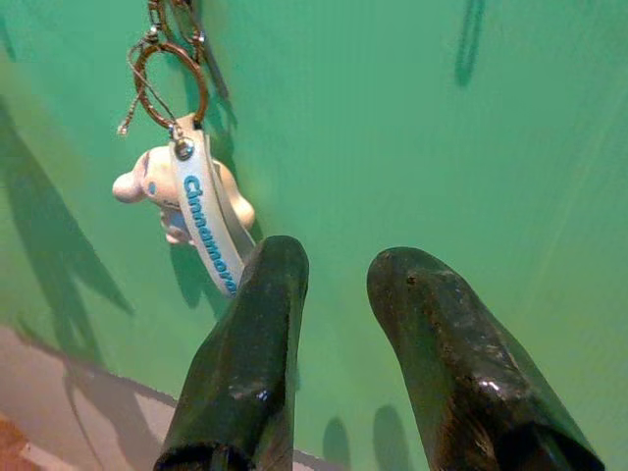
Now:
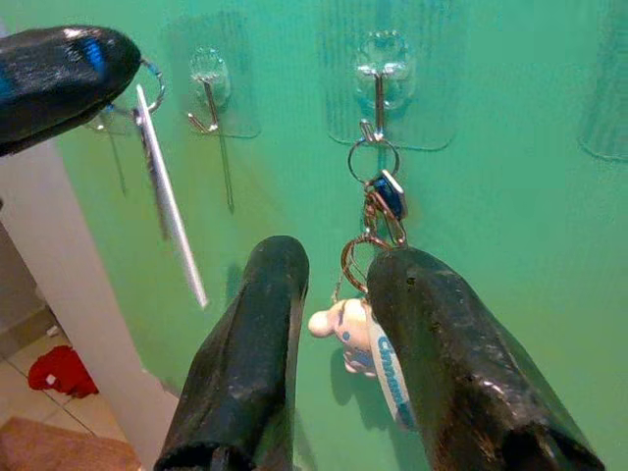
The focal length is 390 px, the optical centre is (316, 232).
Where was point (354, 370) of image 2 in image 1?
[176, 240]
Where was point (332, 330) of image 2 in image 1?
[139, 187]
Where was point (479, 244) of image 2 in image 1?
[293, 36]
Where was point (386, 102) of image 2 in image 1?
out of view
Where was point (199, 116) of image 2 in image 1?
out of view
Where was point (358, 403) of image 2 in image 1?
[207, 299]
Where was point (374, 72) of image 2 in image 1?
out of view
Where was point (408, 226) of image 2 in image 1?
[212, 28]
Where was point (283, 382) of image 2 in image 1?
on the gripper
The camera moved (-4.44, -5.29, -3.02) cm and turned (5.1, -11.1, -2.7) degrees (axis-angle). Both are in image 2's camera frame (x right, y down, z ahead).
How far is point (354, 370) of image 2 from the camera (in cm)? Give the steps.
In image 1: (176, 240)
Lens distortion: small
With the camera's turn undone = (176, 240) rotated by (-5.1, 11.1, 2.7) degrees = (255, 269)
Disparity in y = 269 - 370 = -101 px
Pixels from centre = 269 - 232 = 37 px
Depth = (focal length * move down - pixels from centre * move ahead) / disparity = (390 * (-5.29) - 37 * (-3.02)) / (-101) = (-2063.1 - (-111.74)) / (-101) = -1951.36 / (-101) = 19.3 cm
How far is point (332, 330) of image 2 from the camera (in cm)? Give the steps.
In image 1: (139, 187)
Lens distortion: small
With the camera's turn undone = (139, 187) rotated by (-5.1, 11.1, 2.7) degrees = (226, 218)
Disparity in y = 218 - 330 = -112 px
Pixels from centre = 218 - 232 = -14 px
Depth = (focal length * move down - pixels from centre * move ahead) / disparity = (390 * (-5.29) - (-14) * (-3.02)) / (-112) = (-2063.1 - 42.28) / (-112) = -2105.38 / (-112) = 18.8 cm
